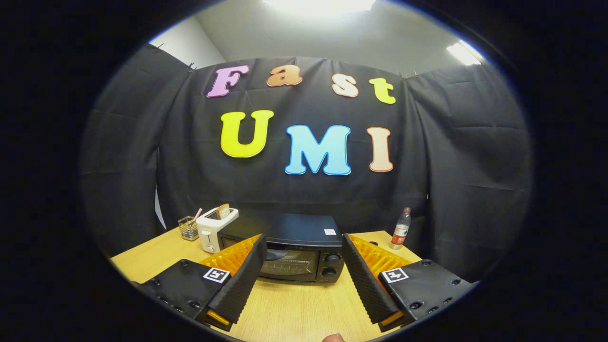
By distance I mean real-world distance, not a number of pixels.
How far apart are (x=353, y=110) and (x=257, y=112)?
0.567 meters

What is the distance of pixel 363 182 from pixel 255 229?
0.648 metres

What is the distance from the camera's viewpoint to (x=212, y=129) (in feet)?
2.458

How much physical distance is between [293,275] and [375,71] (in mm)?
1461

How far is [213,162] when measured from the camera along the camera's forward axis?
2.463ft

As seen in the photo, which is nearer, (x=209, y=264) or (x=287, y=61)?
(x=209, y=264)

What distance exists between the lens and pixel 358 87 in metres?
0.841

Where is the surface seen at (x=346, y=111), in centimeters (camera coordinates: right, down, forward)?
(23.1, -41.8, 82.6)

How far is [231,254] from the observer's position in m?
0.089

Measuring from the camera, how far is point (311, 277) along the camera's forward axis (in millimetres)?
309

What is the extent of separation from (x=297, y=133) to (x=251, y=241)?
2.454 feet

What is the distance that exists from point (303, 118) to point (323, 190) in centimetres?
46.6

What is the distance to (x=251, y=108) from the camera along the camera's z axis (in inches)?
30.68

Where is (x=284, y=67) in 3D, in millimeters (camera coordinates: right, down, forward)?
(-167, -841, 800)

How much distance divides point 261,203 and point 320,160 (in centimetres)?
40.9

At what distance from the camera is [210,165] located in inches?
29.45

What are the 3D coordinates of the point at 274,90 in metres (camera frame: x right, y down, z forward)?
(-0.209, -0.577, 0.794)

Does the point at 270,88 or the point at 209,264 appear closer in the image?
the point at 209,264

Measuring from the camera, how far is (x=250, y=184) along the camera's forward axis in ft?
2.536

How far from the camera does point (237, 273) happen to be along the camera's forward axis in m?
0.063
